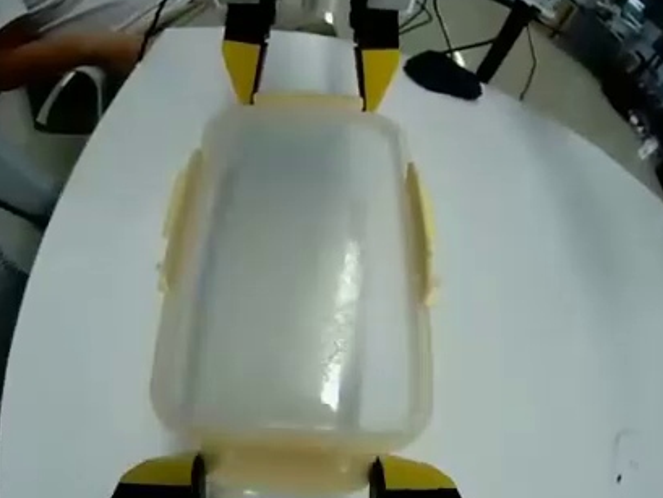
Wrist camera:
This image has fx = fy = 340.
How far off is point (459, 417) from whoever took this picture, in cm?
About 21 centimetres from the camera.
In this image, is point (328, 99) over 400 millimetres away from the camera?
no
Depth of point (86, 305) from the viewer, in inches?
Point (86, 305) sits about 7 inches away.
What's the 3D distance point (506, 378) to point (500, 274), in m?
Around 0.09 metres, point to point.
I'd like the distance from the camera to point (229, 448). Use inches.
4 inches from the camera.
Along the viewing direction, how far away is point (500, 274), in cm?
27 centimetres from the camera.
